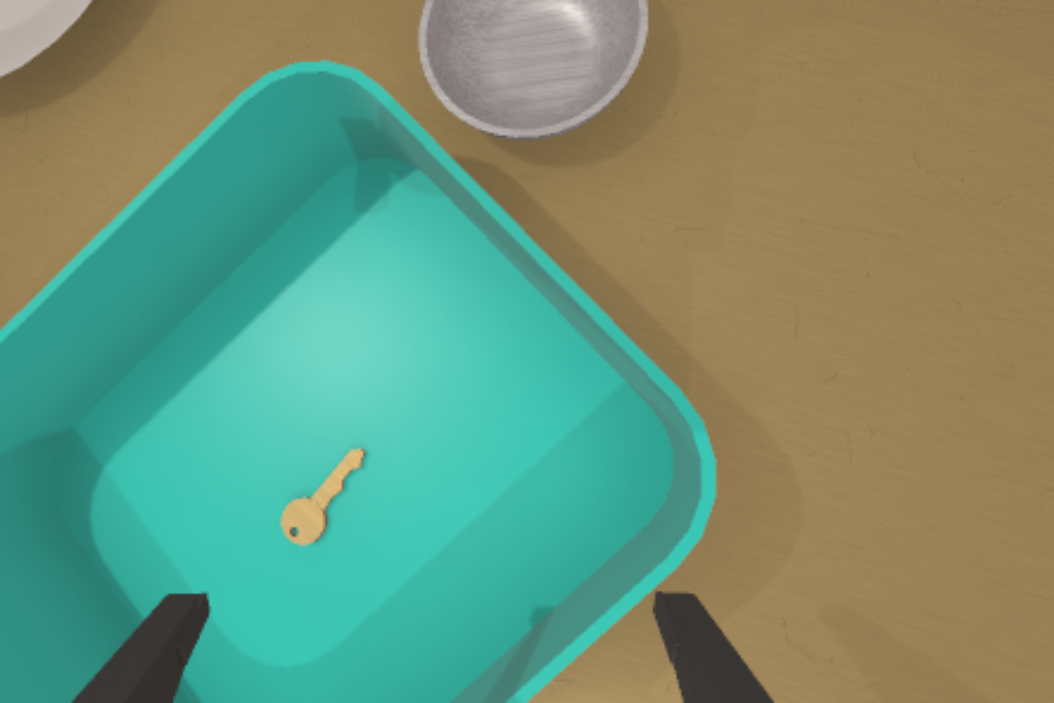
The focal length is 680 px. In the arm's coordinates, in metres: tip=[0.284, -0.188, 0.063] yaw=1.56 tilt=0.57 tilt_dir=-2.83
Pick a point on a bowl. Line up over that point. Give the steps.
Bowl: at (532, 29)
Where the gripper would land: (507, 524)
Offset right in the image ≈ 0.012 m
Offset up in the image ≈ 0.204 m
Image right, in the arm's axes = (cos(yaw), sin(yaw)) = (cos(1.56), sin(1.56)) = (0.011, 1.000)
Image up, in the arm's axes = (-sin(yaw), cos(yaw)) = (-1.000, 0.011)
Move = offset right × image right + offset up × image up = 0.012 × (0.011, 1.000) + 0.204 × (-1.000, 0.011) = (-0.204, 0.014) m
New position = tip + move = (0.284, -0.188) + (-0.204, 0.014) = (0.080, -0.174) m
Distance to move = √((-0.204)² + 0.014²) = 0.204 m
Lined up already (within 0.02 m)? 0.204 ≥ 0.02, so no
